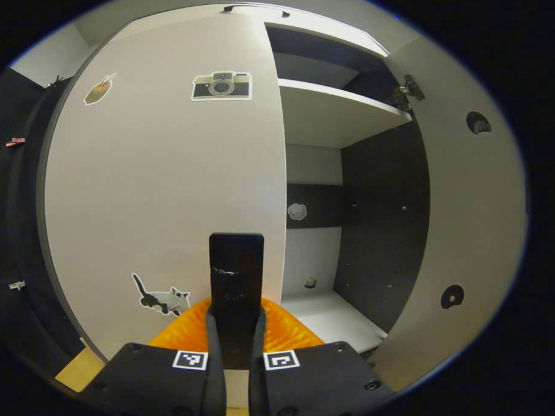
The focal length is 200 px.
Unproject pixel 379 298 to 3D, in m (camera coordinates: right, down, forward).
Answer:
(0.226, 0.206, 0.329)

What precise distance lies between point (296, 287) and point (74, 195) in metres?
0.550

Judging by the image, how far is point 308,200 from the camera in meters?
0.509

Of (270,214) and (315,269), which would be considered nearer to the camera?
(270,214)

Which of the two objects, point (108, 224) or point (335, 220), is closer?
point (108, 224)

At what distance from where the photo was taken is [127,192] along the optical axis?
11.9 centimetres

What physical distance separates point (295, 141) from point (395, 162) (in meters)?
0.245

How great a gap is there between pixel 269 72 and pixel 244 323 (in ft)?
0.752

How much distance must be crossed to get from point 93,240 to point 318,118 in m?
0.364

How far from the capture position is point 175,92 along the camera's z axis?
0.123 meters

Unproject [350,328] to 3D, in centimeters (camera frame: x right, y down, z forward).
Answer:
(17.3, 28.3, 32.4)

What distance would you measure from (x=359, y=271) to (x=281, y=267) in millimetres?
364

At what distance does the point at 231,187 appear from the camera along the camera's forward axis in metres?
0.139

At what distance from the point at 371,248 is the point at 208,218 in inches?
14.72

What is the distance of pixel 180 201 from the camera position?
13.0cm

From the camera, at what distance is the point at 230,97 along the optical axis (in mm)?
135

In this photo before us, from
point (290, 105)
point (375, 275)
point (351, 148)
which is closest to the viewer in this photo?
point (290, 105)

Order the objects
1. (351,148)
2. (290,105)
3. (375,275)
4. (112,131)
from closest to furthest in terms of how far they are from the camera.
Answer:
(112,131) → (290,105) → (375,275) → (351,148)

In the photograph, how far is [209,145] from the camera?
5.26 inches

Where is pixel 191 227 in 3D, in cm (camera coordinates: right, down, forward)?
(-6.2, 1.6, 13.3)

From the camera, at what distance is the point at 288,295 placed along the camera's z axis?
0.503 meters

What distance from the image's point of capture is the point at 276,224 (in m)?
0.148

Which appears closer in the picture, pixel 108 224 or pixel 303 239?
pixel 108 224
